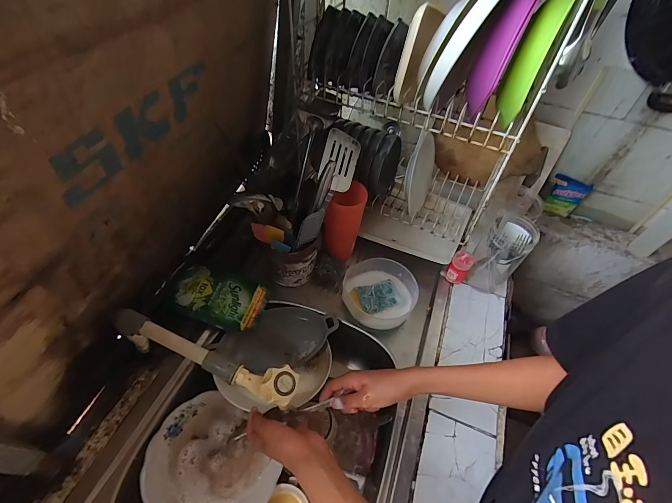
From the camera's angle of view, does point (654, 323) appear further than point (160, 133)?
No

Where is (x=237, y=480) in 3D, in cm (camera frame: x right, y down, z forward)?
(-15.5, 36.0, 52.8)

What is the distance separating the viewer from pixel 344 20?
25.08 inches

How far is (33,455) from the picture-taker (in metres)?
0.446

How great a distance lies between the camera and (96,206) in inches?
17.37

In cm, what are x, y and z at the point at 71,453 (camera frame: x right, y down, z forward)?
(-40.7, 31.1, 51.5)

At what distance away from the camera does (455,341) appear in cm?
67.5

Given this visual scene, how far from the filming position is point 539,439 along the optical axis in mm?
311

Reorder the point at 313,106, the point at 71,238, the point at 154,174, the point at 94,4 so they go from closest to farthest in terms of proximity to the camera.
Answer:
the point at 94,4
the point at 71,238
the point at 154,174
the point at 313,106

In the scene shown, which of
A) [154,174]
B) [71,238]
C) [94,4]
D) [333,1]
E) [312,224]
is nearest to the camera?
[94,4]

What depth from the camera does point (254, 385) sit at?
49.0 centimetres

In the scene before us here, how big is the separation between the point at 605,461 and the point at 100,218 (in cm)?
57.9

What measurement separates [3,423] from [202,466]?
26.8 centimetres

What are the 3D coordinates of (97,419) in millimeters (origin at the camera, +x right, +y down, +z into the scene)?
(-391, 276, 550)

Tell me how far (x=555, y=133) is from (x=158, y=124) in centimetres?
88.1

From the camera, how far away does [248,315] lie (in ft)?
2.230

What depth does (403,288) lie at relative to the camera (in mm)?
710

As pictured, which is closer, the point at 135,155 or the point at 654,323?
the point at 654,323

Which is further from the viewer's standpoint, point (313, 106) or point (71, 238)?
point (313, 106)

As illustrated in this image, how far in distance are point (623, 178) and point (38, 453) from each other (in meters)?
1.302

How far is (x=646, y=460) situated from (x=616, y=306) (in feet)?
0.563

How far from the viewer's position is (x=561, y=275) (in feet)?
3.301

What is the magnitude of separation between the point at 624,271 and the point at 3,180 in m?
1.280
